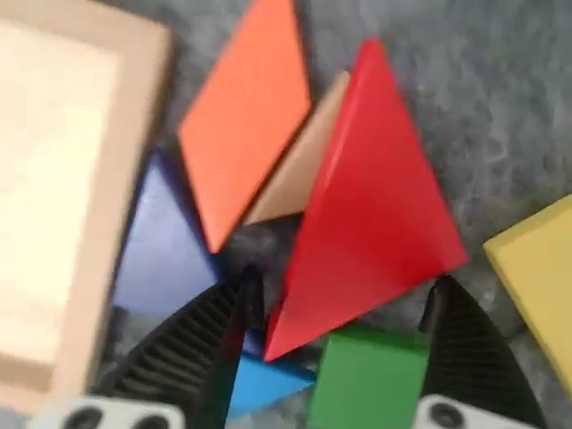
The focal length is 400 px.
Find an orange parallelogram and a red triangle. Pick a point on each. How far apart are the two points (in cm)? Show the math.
Orange parallelogram: at (248, 121), depth ≈ 10.5 cm
Red triangle: at (367, 196), depth ≈ 10.2 cm
Difference in the image plane ≈ 3.6 cm
Depth difference = 10.5 - 10.2 = 0.3 cm
Straight-line distance = √(difference in the image plane² + depth difference²) = √(3.6² + 0.3²) = 3.6 cm
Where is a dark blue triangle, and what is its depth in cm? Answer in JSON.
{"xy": [160, 256], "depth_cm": 11.6}
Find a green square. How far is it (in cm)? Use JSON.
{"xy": [367, 380], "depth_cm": 12.5}
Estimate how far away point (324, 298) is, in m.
0.116
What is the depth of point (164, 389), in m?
0.080
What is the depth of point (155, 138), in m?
0.112
